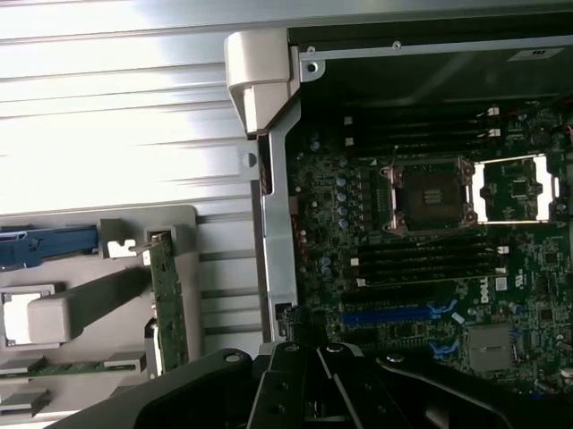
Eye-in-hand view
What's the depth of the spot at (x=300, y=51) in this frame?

202 millimetres

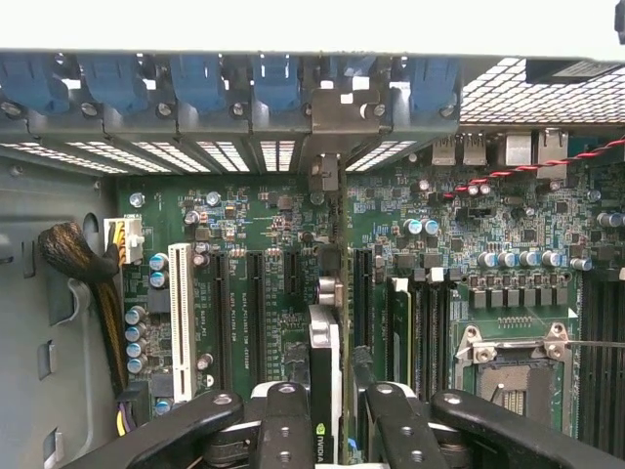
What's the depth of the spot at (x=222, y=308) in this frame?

220 millimetres

